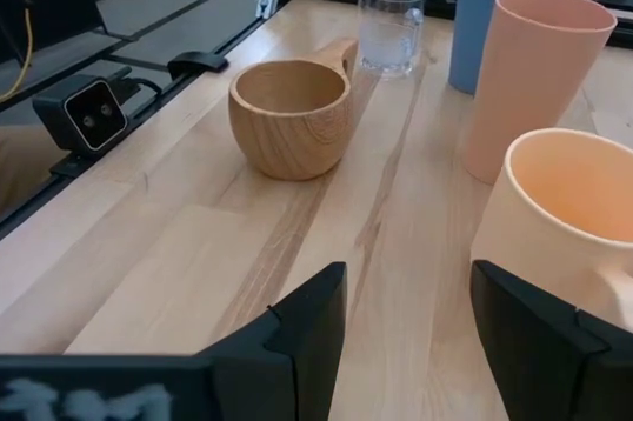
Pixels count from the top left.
Tell me which way, left or right, the TCP should go for the blue cup. Reply in plain English. Answer: The blue cup? right.
How far is it, along the gripper's heading, from the fingertips to the blue cup, in metres? Reply in plain English. Answer: That'd be 0.339 m.
What's the image-vertical offset of the blue cup from the gripper's line in the wrist camera, in metres? Reply in plain English. Answer: Jog 0.062 m up.
